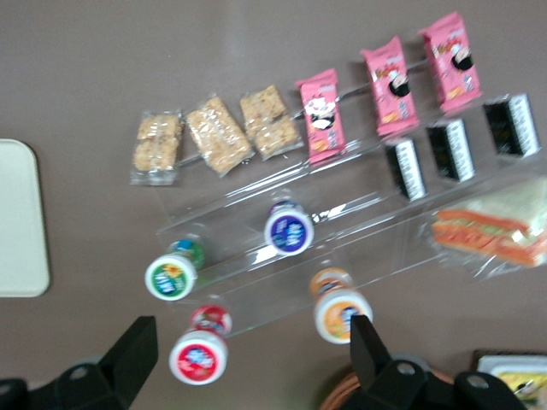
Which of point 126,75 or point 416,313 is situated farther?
point 416,313

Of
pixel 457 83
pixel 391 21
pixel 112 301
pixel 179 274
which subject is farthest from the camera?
pixel 112 301

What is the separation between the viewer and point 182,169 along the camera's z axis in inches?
21.08

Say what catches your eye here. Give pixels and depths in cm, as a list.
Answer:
- tray (19, 220): 54.6 cm
- red canister (198, 355): 34.1 cm
- green gum (173, 275): 39.0 cm

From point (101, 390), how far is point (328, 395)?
2.059ft

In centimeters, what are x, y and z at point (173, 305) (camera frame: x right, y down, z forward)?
(-18.2, 17.6, 57.8)

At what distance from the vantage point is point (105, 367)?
0.104 m

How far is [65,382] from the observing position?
9.2 cm

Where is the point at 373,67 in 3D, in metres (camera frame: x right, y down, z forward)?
(0.132, -0.191, 0.453)

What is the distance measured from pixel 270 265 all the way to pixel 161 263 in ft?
0.723

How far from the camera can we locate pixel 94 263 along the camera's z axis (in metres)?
0.562

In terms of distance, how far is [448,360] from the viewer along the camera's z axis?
0.601 meters

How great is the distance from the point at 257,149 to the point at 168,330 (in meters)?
0.362

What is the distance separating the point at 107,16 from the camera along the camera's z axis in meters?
0.495

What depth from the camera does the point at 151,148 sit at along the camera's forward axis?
1.626 feet

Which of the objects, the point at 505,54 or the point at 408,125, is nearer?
the point at 408,125

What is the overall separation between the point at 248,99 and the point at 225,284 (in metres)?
0.309

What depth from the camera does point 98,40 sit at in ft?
1.644
